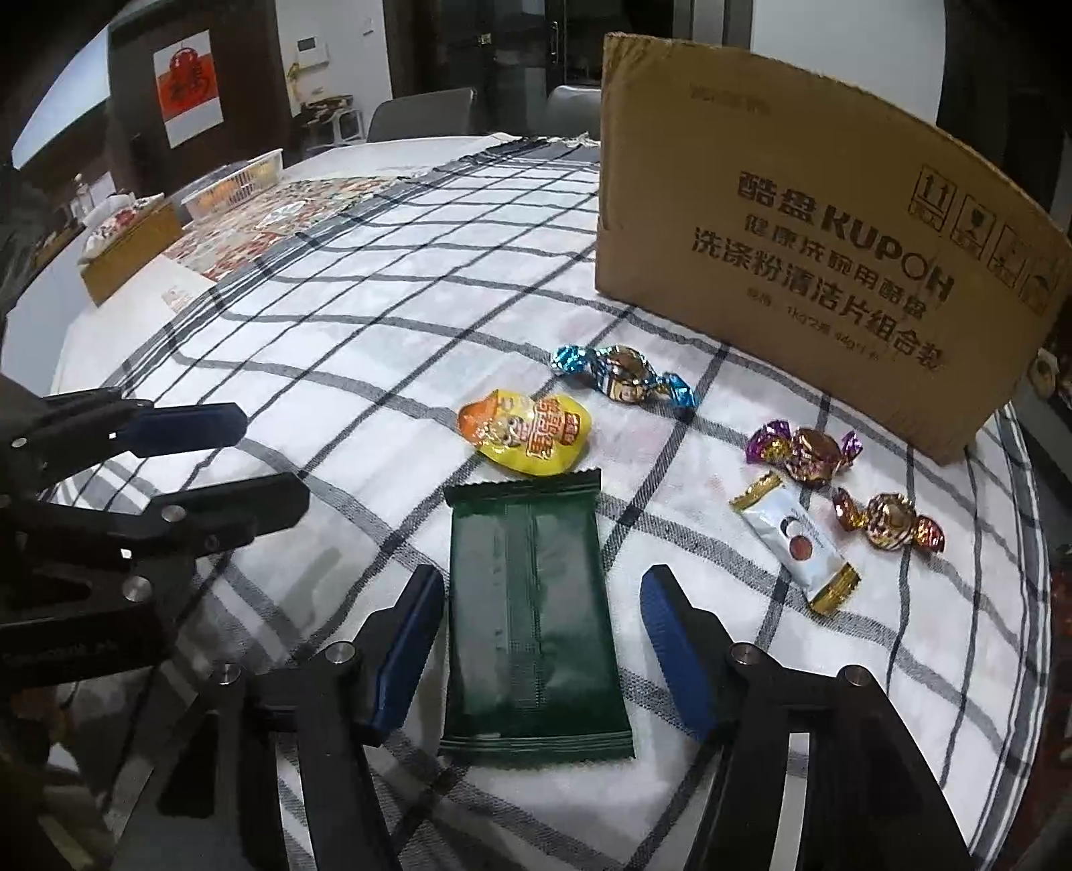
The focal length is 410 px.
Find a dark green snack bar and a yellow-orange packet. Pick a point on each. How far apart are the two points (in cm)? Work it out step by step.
Dark green snack bar: at (534, 693), depth: about 10.1 cm
Yellow-orange packet: at (534, 437), depth: about 14.6 cm
Difference in the image plane: about 7.3 cm
Depth difference = 14.6 - 10.1 = 4.5 cm
Distance = sqrt(difference in the image plane^2 + depth difference^2) = sqrt(7.3^2 + 4.5^2) = 8.6 cm
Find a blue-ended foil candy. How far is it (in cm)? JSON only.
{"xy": [620, 370], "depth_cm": 16.6}
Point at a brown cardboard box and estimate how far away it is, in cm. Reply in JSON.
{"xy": [776, 210], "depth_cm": 12.8}
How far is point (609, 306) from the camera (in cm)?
21.8
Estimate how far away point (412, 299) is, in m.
0.230
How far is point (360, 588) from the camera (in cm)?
12.7
